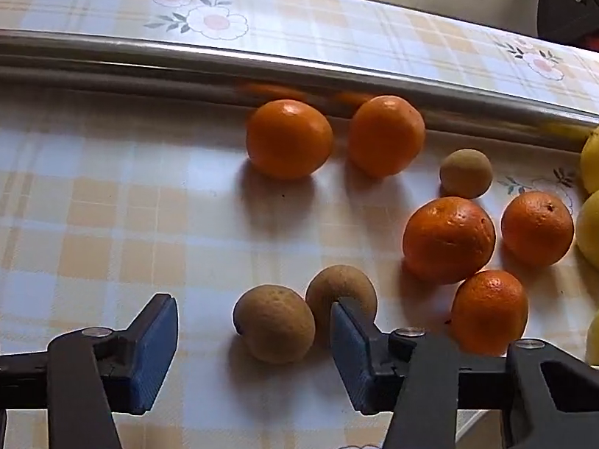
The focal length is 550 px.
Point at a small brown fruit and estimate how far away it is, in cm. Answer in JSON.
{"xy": [271, 316], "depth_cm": 17.8}
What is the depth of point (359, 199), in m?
0.26
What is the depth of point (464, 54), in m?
0.38
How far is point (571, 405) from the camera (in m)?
0.08
